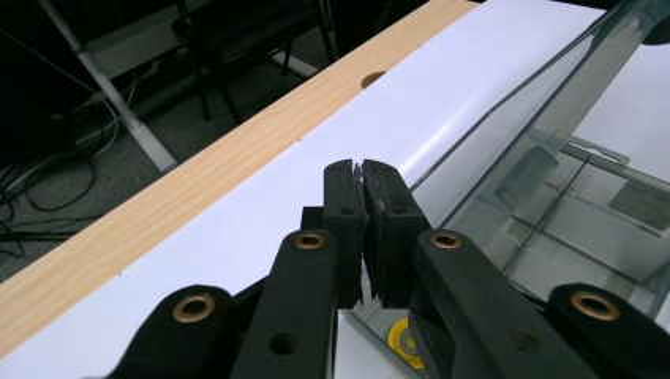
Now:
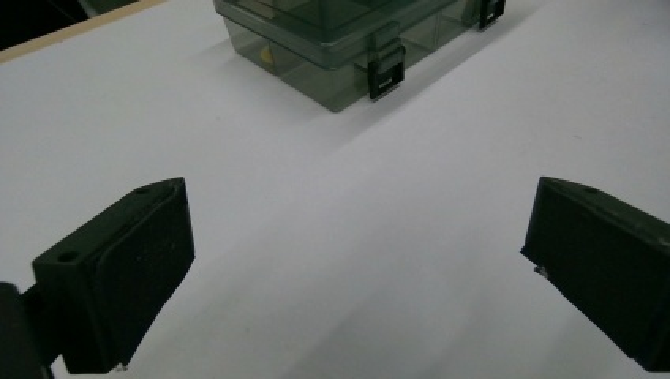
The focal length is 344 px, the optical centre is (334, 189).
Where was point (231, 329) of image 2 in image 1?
out of view
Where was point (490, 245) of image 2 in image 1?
out of view
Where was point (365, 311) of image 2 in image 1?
out of view
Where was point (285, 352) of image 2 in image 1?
out of view
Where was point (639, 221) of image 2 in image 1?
on the gripper
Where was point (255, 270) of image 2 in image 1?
out of view
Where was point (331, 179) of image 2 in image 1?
out of view
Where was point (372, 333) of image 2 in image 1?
out of view
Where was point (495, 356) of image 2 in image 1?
out of view
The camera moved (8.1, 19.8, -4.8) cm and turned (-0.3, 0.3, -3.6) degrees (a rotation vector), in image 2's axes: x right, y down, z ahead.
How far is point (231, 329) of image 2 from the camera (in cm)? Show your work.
Same point in image 1: out of view, so can't triangulate
Depth ≈ 13.6 cm
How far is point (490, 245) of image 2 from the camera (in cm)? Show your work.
Same point in image 1: out of view, so can't triangulate
Depth ≈ 14.9 cm
